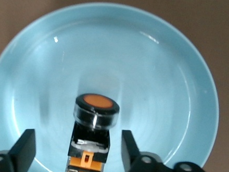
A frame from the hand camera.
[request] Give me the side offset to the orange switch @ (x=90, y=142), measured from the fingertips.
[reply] 10 mm to the right
